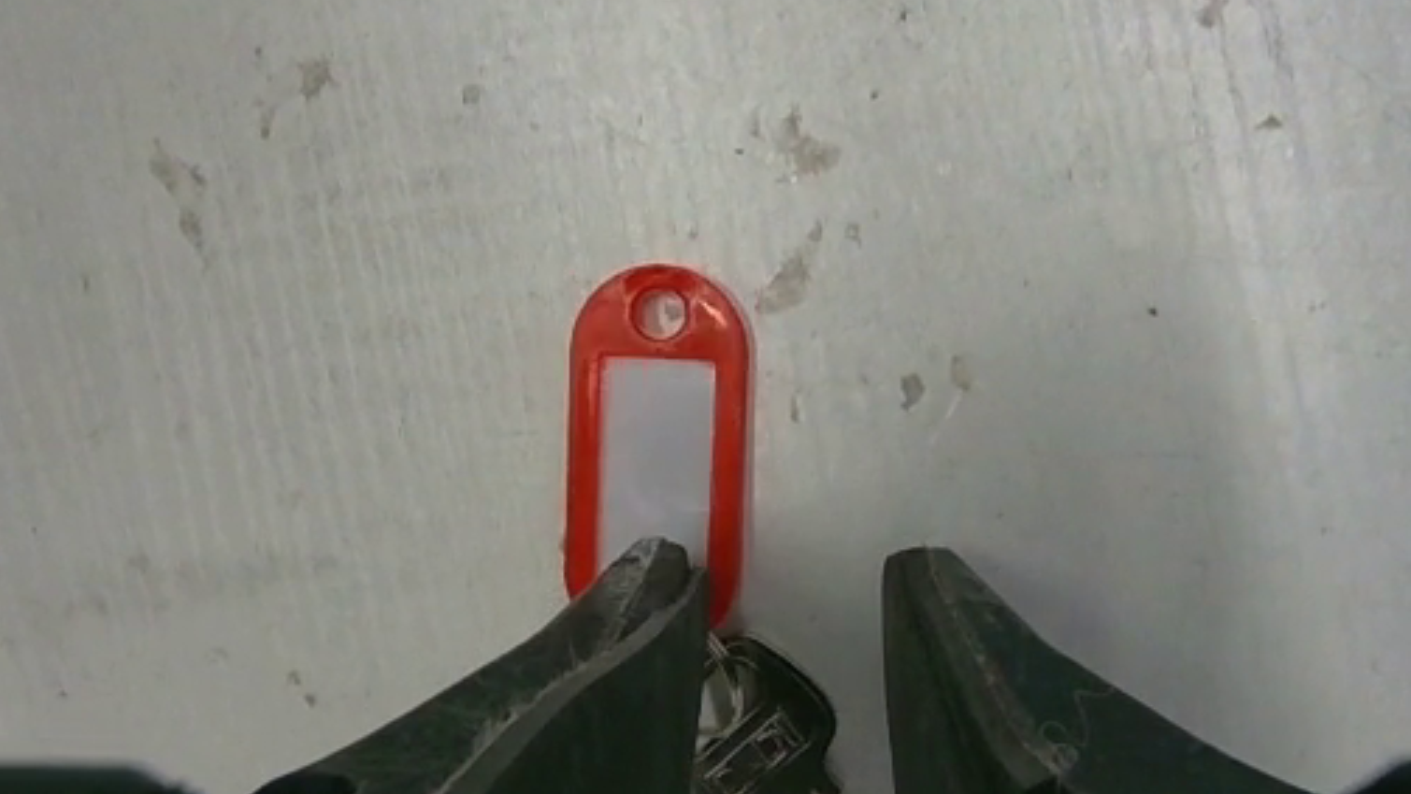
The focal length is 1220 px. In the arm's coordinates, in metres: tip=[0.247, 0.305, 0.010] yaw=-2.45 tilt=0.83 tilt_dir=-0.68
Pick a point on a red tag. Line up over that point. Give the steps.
Red tag: pixel (660, 329)
Where the gripper would land: (797, 566)
Offset right in the image ≈ -0.017 m
Offset up in the image ≈ 0.030 m
Image right, in the arm's axes = (cos(yaw), sin(yaw)) = (cos(-2.45), sin(-2.45)) = (-0.770, -0.638)
Image up, in the arm's axes = (-sin(yaw), cos(yaw)) = (0.638, -0.770)
Move = offset right · image right + offset up · image up = -0.017 · (-0.770, -0.638) + 0.030 · (0.638, -0.770) = (0.032, -0.012) m
Target = tip + move = (0.247, 0.305) + (0.032, -0.012) = (0.279, 0.293) m
Length of the move = √(0.032² + (-0.012)²) = 0.034 m
Already lined up (within 0.02 m)? 0.034 ≥ 0.02, so no
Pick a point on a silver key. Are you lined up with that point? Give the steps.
Silver key: pixel (758, 789)
Where the gripper would land: (797, 566)
Offset right in the image ≈ -0.004 m
Offset up in the image ≈ -0.029 m
Image right, in the arm's axes = (cos(yaw), sin(yaw)) = (cos(-2.45), sin(-2.45)) = (-0.770, -0.638)
Image up, in the arm's axes = (-sin(yaw), cos(yaw)) = (0.638, -0.770)
Move = offset right · image right + offset up · image up = -0.004 · (-0.770, -0.638) + (-0.029) · (0.638, -0.770) = (-0.015, 0.025) m
Target = tip + move = (0.247, 0.305) + (-0.015, 0.025) = (0.232, 0.330) m
Length of the move = √((-0.015)² + 0.025²) = 0.029 m
Lined up (within 0.02 m)? 0.029 ≥ 0.02, so no
